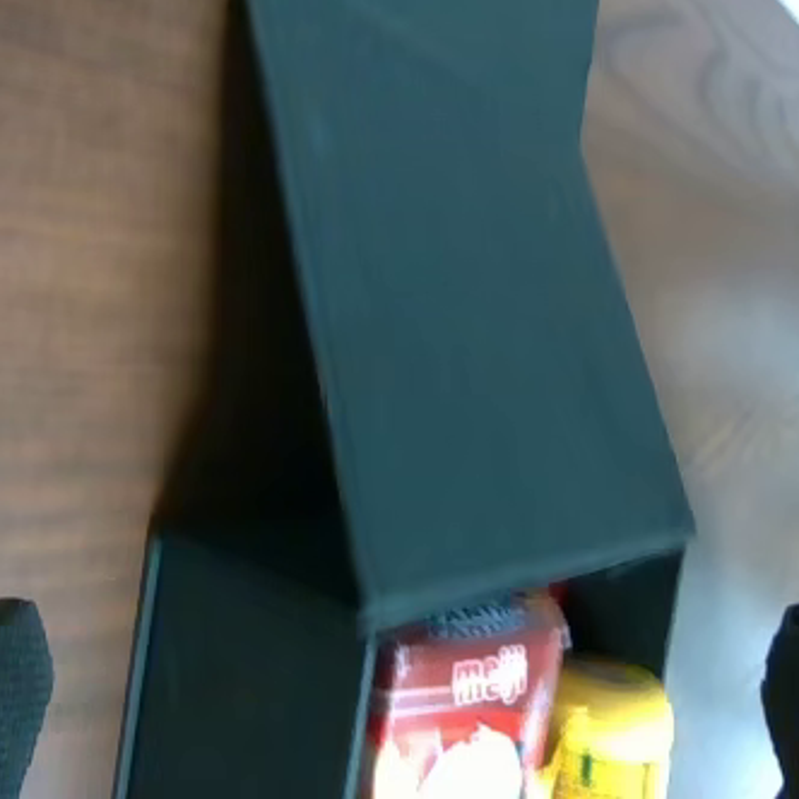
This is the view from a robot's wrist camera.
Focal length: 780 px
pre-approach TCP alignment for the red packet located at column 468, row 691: 1.7 centimeters right, then 7.8 centimeters down.
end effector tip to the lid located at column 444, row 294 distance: 14.7 centimeters.
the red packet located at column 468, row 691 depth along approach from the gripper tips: 6.2 centimeters.
